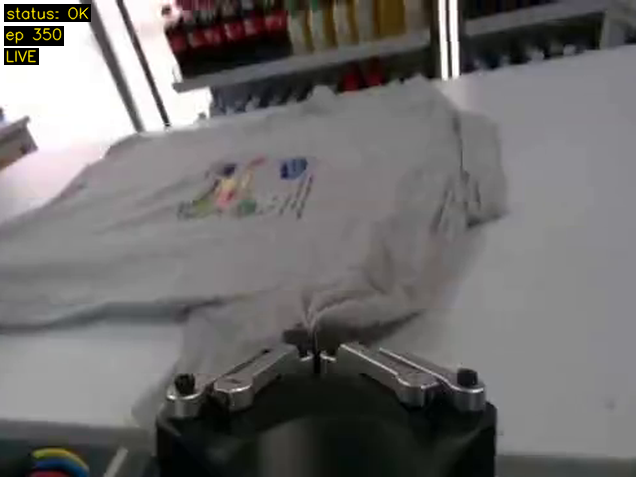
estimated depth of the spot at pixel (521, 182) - 16.5in
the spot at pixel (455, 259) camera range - 13.2in
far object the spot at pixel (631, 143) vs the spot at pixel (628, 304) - the spot at pixel (631, 143)
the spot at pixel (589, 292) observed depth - 11.2in
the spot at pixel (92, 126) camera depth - 95.0in
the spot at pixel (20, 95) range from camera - 94.6in
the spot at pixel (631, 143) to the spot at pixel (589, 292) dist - 9.8in
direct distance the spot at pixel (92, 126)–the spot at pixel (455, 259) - 102.1in
